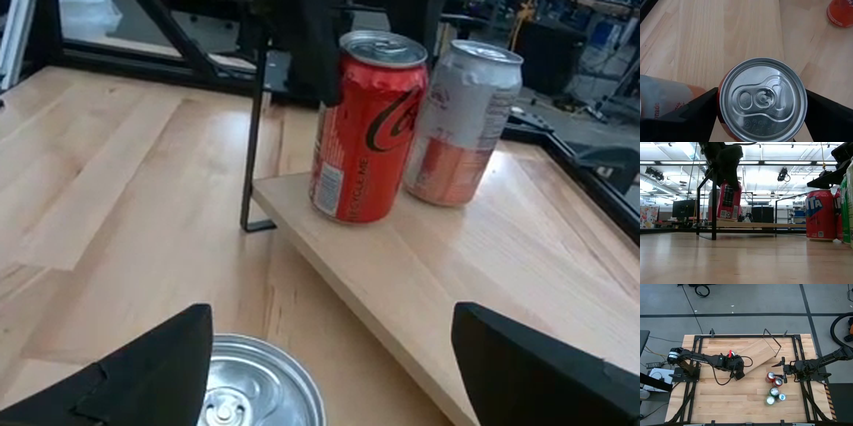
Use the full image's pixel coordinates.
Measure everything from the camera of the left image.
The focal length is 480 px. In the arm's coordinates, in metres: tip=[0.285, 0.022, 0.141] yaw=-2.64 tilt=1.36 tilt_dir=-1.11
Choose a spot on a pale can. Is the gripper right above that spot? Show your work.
Pale can: pixel (461, 123)
Going straight down, the gripper lands at: (314, 415)
Error right in the picture ≈ 0.121 m
Error up in the picture ≈ 0.268 m
Picture right, in the arm's axes = (cos(yaw), sin(yaw)) = (cos(-2.64), sin(-2.64)) = (-0.877, -0.481)
Picture up, in the arm's axes = (-sin(yaw), cos(yaw)) = (0.481, -0.877)
Move = error right * picture right + error up * picture up = 0.121 * (-0.877, -0.481) + 0.268 * (0.481, -0.877) = (0.023, -0.293) m
Goal = tip + move = (0.285, 0.022) + (0.023, -0.293) = (0.308, -0.271) m
Distance to move = sqrt(0.023^2 + (-0.293)^2) = 0.294 m
Lined up (within 0.02 m)? 0.294 >= 0.02, so no
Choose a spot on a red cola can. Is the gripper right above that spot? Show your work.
Red cola can: pixel (369, 125)
Going straight down, the gripper lands at: (314, 415)
Error right in the picture ≈ 0.041 m
Error up in the picture ≈ 0.216 m
Picture right, in the arm's axes = (cos(yaw), sin(yaw)) = (cos(-2.64), sin(-2.64)) = (-0.877, -0.481)
Picture up, in the arm's axes = (-sin(yaw), cos(yaw)) = (0.481, -0.877)
Move = error right * picture right + error up * picture up = 0.041 * (-0.877, -0.481) + 0.216 * (0.481, -0.877) = (0.068, -0.209) m
Goal = tip + move = (0.285, 0.022) + (0.068, -0.209) = (0.353, -0.187) m
Distance to move = sqrt(0.068^2 + (-0.209)^2) = 0.220 m
Lined up (within 0.02 m)? 0.220 >= 0.02, so no
